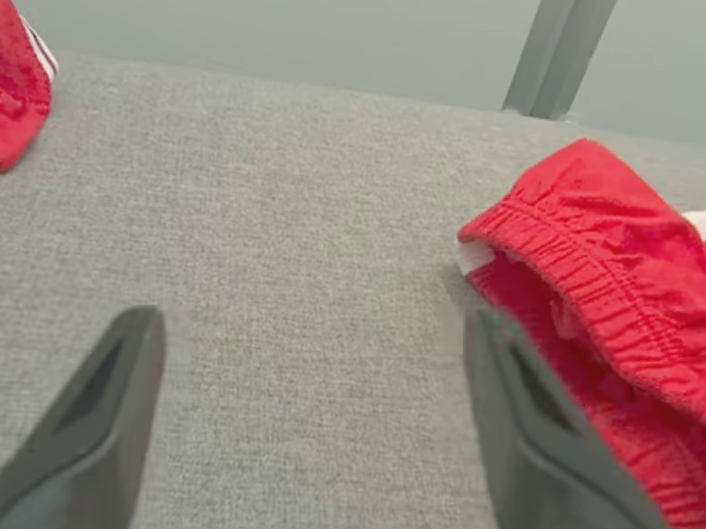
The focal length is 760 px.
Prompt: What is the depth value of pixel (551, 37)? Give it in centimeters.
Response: about 73.0 centimeters

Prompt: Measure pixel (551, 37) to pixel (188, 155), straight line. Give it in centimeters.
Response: about 51.6 centimeters

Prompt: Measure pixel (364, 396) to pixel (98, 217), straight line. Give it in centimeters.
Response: about 11.6 centimeters

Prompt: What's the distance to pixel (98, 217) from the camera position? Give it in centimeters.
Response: about 26.3 centimeters

